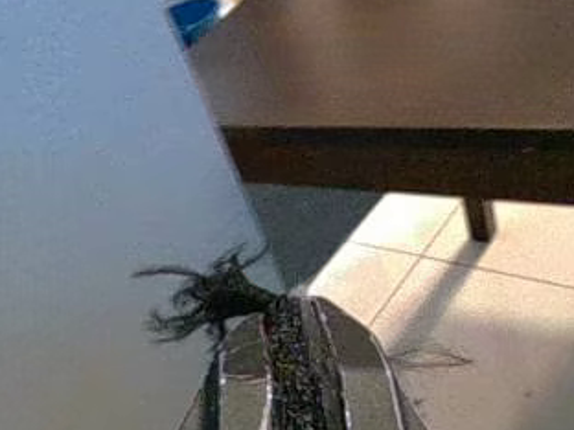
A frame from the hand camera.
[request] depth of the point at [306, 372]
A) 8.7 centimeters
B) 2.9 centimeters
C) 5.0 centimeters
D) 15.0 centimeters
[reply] A)
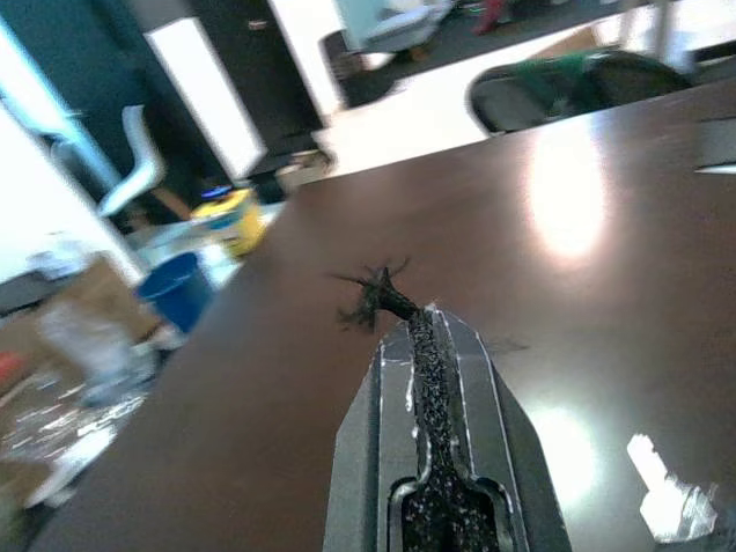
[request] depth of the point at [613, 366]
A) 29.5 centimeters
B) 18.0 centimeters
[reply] A)
